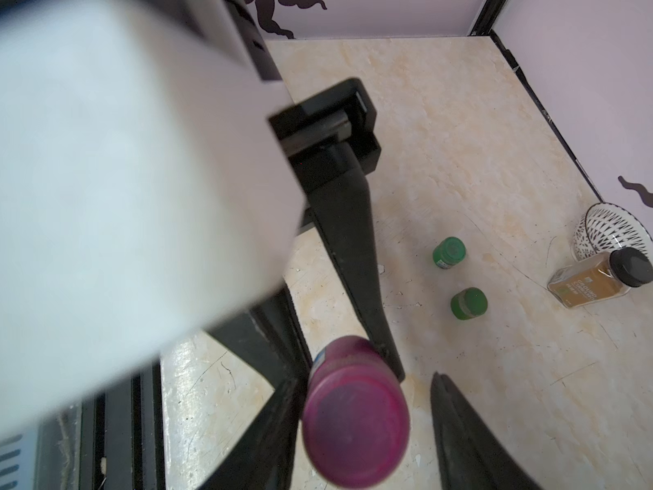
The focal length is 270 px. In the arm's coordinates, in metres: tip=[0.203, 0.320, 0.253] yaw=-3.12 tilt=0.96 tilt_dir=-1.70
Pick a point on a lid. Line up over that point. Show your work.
Lid: pixel (354, 428)
Spot straight below the gripper: (365, 392)
Offset right in the picture ≈ -0.005 m
Offset up in the picture ≈ -0.009 m
Picture right, in the arm's axes = (cos(yaw), sin(yaw)) = (cos(-3.12), sin(-3.12)) = (-1.000, -0.022)
Picture up, in the arm's axes = (-sin(yaw), cos(yaw)) = (0.022, -1.000)
Move = offset right · picture right + offset up · picture up = -0.005 · (-1.000, -0.022) + (-0.009) · (0.022, -1.000) = (0.005, 0.009) m
Goal = tip + move = (0.203, 0.320) + (0.005, 0.009) = (0.208, 0.329) m
Length of the move = √(0.005² + 0.009²) = 0.010 m
Lined up to begin with (within 0.02 m)? 0.010 < 0.02, so yes
